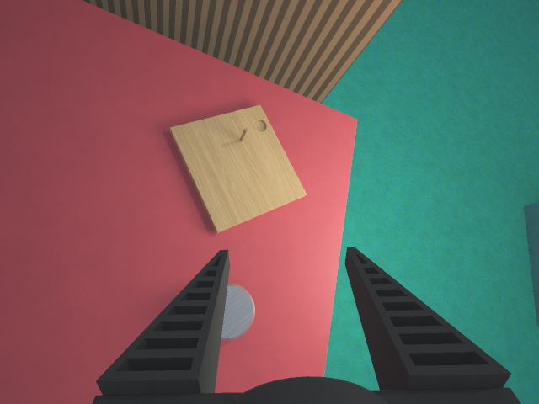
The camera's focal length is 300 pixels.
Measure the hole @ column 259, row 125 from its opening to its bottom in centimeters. 0.5 cm.
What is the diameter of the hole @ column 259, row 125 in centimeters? 3.0 cm.
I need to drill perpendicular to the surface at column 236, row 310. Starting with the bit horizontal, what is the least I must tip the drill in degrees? 90°.
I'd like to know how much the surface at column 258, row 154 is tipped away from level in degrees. 0°.
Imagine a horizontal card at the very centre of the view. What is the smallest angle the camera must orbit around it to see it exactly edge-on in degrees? 64°.
